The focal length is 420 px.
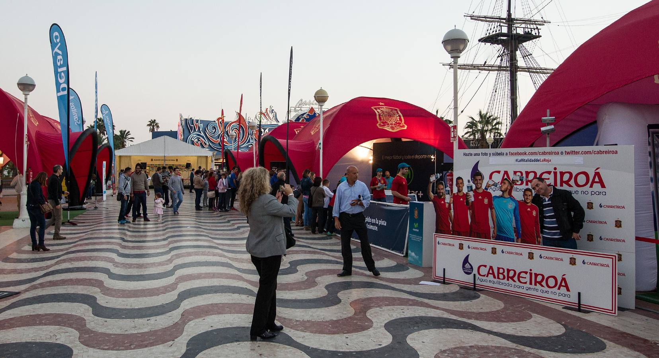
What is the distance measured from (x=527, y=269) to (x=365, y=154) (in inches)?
485

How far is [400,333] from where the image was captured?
4.14m

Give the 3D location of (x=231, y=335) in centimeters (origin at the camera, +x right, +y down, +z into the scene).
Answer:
(-92, 147, 399)

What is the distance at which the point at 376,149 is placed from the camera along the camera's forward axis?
16.9 m

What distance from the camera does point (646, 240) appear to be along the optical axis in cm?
558

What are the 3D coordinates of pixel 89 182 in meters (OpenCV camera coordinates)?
(-9.14, 0.14, 16.09)

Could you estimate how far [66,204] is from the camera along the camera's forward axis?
18.5m

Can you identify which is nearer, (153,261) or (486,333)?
(486,333)

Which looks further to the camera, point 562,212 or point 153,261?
point 153,261

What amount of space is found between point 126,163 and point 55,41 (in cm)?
2260

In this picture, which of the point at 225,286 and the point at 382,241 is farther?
the point at 382,241

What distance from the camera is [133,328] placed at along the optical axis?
417 centimetres

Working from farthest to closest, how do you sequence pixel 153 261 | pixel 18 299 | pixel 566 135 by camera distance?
pixel 566 135
pixel 153 261
pixel 18 299

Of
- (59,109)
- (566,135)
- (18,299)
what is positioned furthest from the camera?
(59,109)

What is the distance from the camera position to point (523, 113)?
8.55 meters

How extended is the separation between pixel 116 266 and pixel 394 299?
459 cm

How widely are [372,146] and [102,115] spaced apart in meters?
13.7

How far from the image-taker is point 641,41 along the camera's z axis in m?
6.28

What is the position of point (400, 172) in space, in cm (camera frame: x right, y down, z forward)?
(165, -16, 984)

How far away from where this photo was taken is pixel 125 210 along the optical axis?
1268 cm

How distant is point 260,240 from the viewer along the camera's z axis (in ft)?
12.8

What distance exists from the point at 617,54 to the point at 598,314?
4.16 metres

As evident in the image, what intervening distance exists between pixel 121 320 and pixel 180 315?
0.58 meters
